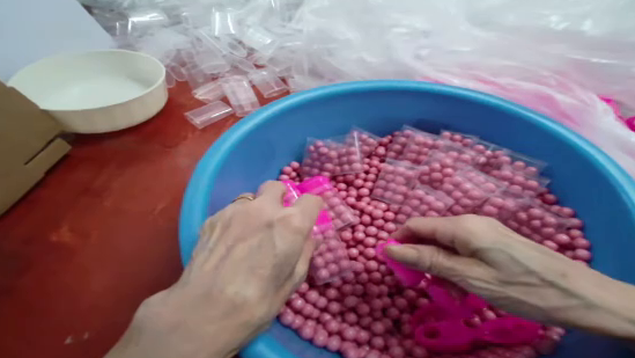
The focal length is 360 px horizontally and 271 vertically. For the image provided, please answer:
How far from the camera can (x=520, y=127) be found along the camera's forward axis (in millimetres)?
313

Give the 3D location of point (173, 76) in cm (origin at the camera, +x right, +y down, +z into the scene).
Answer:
(-20.8, -19.8, 50.7)

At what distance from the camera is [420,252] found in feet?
0.758

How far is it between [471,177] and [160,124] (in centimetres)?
38.2

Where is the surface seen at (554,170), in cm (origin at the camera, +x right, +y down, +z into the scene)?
(20.5, -1.1, 31.3)

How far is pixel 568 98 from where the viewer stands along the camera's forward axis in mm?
297

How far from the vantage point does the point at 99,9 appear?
58.8 cm

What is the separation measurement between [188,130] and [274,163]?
6.81 inches

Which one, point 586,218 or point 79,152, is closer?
point 586,218

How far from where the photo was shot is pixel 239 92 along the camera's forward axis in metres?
0.480

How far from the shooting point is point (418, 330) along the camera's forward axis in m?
0.273

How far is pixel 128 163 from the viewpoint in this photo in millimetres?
431

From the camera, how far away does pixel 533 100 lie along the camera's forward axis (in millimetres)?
313

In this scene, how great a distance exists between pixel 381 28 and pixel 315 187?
0.721 feet

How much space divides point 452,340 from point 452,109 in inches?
9.57

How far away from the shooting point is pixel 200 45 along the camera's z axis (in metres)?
0.509

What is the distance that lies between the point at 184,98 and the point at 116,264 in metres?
0.284

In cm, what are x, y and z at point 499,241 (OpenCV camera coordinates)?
(9.7, 4.2, 20.0)

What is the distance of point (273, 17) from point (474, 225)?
18.21 inches
